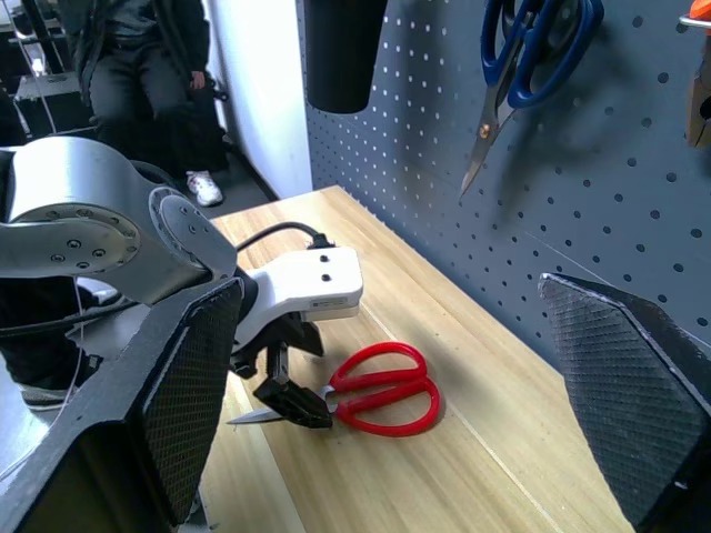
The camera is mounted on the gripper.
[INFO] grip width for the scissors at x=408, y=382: 8.3 centimeters
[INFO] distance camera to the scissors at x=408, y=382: 36.1 centimeters
